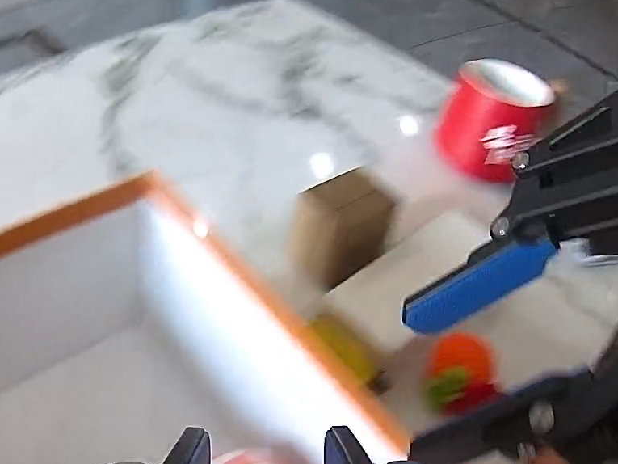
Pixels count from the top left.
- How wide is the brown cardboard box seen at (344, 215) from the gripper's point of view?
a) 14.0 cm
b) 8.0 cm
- b
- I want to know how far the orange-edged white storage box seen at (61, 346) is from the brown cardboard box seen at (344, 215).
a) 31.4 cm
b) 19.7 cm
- b
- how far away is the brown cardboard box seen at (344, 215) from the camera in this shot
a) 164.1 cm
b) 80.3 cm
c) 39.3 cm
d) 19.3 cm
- c
